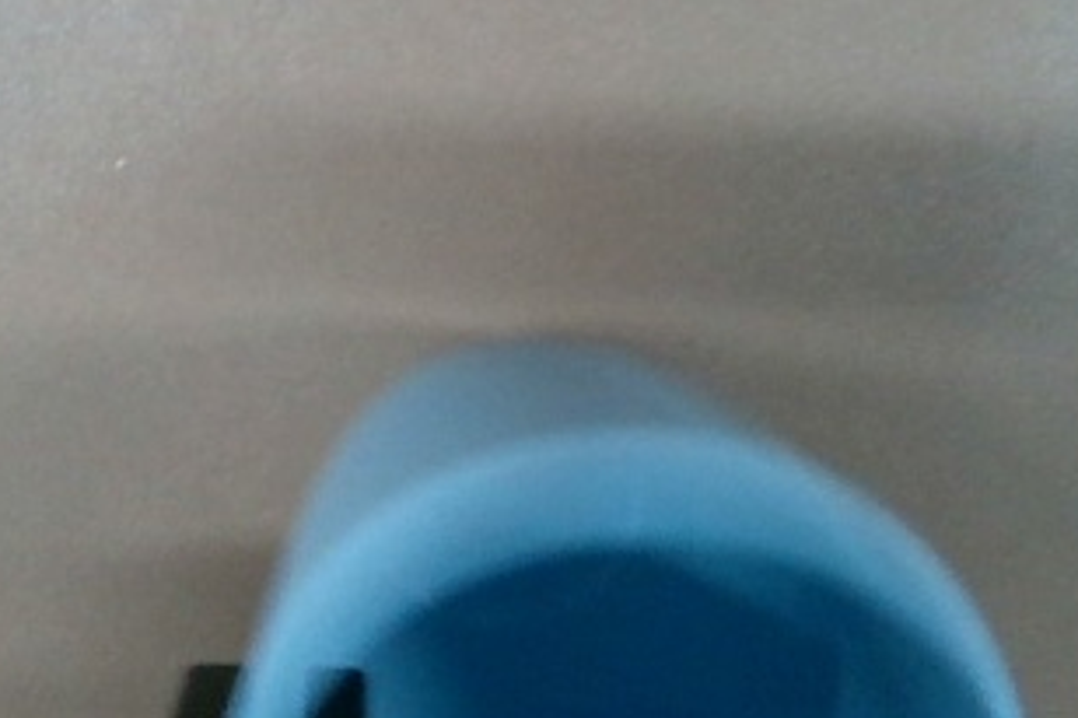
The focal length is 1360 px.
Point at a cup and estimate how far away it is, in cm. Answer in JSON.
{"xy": [638, 639], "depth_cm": 22.0}
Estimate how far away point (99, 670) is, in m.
0.236
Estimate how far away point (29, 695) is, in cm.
23.7
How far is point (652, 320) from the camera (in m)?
0.226
